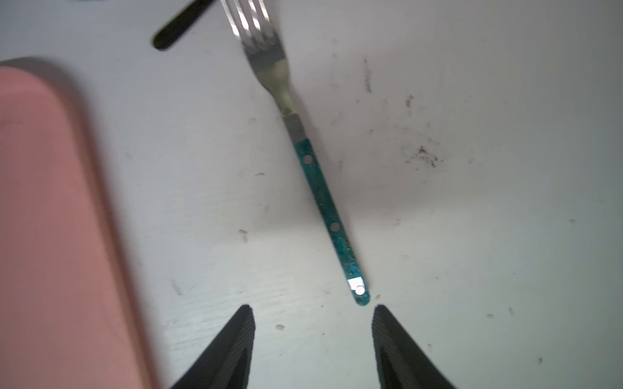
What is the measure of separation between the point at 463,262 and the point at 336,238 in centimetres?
9.9

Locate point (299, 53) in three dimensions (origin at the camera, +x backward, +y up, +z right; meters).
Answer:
(-0.147, 0.087, -0.009)

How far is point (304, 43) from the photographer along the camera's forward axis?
14.7 cm

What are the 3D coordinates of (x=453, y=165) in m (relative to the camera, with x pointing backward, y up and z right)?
(-0.159, 0.018, 0.102)

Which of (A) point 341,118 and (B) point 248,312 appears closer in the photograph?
(B) point 248,312

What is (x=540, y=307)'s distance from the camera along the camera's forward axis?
0.170 m

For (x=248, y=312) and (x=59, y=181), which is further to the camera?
(x=59, y=181)

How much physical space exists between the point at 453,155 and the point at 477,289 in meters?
0.097

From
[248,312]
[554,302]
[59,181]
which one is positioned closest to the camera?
[248,312]

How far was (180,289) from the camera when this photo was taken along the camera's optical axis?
15.3 cm

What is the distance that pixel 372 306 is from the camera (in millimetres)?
163

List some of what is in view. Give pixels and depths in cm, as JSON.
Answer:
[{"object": "worktop", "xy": [472, 201], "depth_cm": 16.1}]

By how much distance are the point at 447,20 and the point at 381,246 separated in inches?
6.08

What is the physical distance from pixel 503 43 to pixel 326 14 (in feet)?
0.417

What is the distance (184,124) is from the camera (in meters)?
0.146

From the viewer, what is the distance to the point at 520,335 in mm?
170

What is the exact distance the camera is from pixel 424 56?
0.152m

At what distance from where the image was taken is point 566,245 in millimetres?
167
